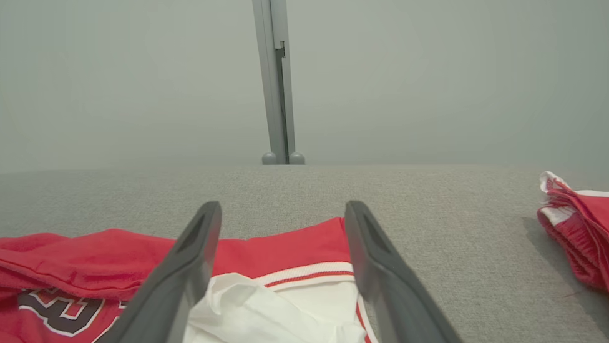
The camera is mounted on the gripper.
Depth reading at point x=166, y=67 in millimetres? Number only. 733
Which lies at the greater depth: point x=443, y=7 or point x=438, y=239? point x=443, y=7
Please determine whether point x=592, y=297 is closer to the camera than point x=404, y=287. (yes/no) no
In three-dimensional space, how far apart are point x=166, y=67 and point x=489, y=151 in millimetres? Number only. 793
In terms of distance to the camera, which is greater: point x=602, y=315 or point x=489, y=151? point x=489, y=151
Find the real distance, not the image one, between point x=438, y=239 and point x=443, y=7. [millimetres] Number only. 525
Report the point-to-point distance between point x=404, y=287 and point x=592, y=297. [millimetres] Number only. 262
